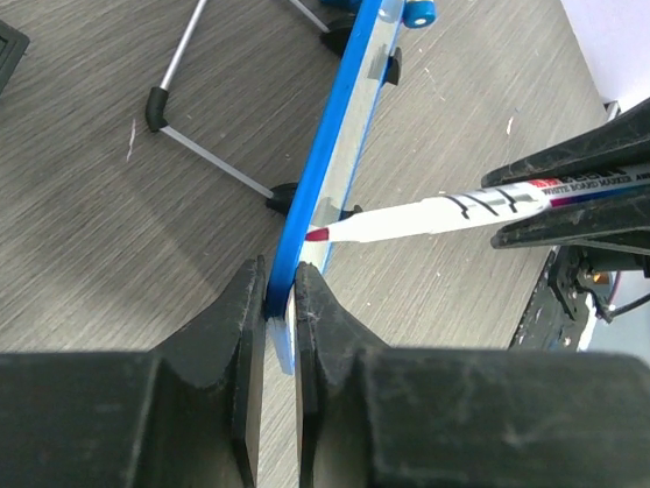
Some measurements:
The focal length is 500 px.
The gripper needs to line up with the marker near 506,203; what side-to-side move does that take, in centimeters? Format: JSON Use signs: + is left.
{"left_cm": -6.4}
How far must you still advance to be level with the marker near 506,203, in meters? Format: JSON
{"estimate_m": 0.009}
